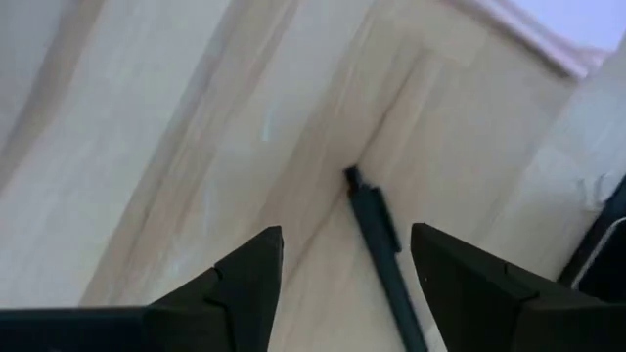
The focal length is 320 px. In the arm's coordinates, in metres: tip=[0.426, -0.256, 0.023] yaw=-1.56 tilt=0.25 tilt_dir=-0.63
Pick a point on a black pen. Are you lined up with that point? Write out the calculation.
Black pen: pixel (380, 248)
Going straight down, the gripper lands at: (331, 217)
Offset right in the picture ≈ 0.020 m
Offset up in the picture ≈ -0.014 m
Picture right, in the arm's axes = (cos(yaw), sin(yaw)) = (cos(-1.56), sin(-1.56)) = (0.011, -1.000)
Picture up, in the arm's axes = (-sin(yaw), cos(yaw)) = (1.000, 0.011)
Move = offset right × picture right + offset up × picture up = 0.020 × (0.011, -1.000) + (-0.014) × (1.000, 0.011) = (-0.014, -0.020) m
Target = tip + move = (0.426, -0.256) + (-0.014, -0.020) = (0.412, -0.276) m
Length of the move = √((-0.014)² + (-0.020)²) = 0.024 m
Lined up (within 0.02 m)? 0.024 ≥ 0.02, so no
